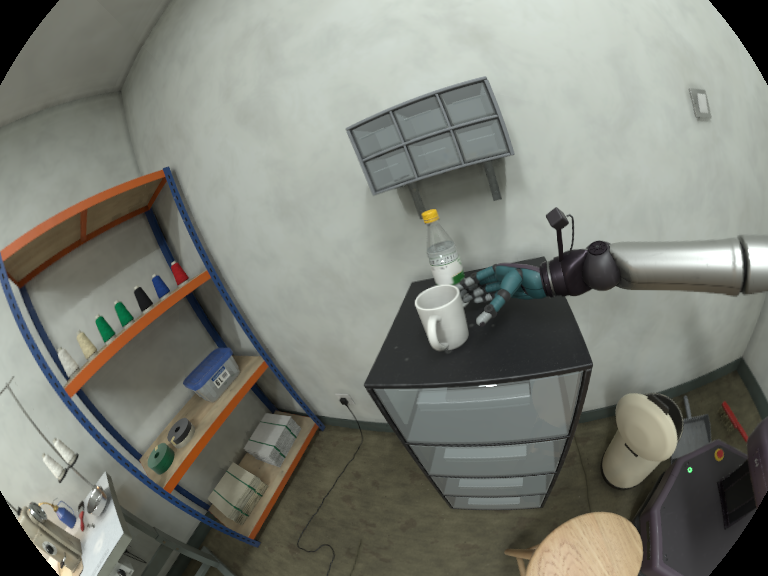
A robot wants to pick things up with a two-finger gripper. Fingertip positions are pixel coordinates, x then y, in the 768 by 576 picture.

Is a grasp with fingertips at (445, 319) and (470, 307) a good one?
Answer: No

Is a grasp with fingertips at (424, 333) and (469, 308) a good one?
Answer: Yes

